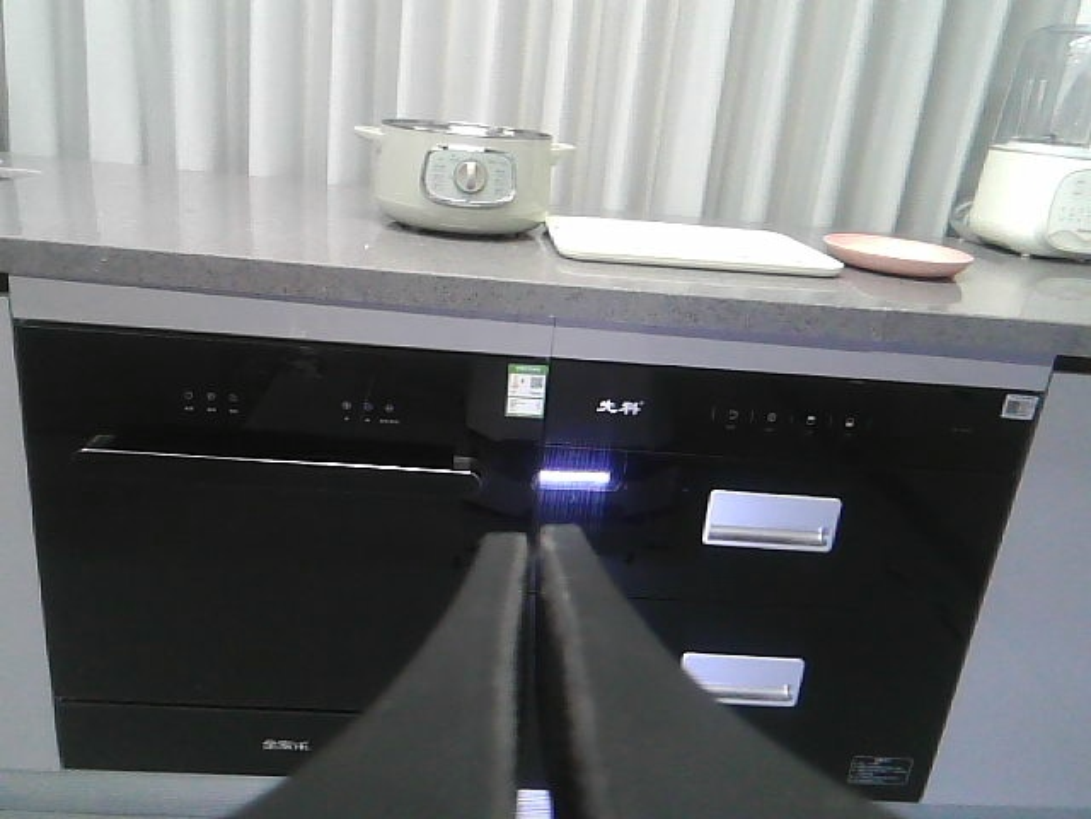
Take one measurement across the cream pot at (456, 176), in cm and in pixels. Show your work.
Actual size ~ 23.5 cm
Opposite edges: (373, 169), (550, 185)
Apparent size = sqrt((550 - 373)**2 + (185 - 169)**2) = 178 px
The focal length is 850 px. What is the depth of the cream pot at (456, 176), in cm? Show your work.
Distance = focal length * actual size / apparent size = 850 * 23.5 / 178 = 112.2 cm
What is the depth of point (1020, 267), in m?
1.289
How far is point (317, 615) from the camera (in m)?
1.043
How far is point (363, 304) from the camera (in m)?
0.918
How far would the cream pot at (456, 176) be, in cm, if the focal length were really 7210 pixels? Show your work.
Distance = focal length * actual size / apparent size = 7210 * 23.5 / 178 = 951.9 cm
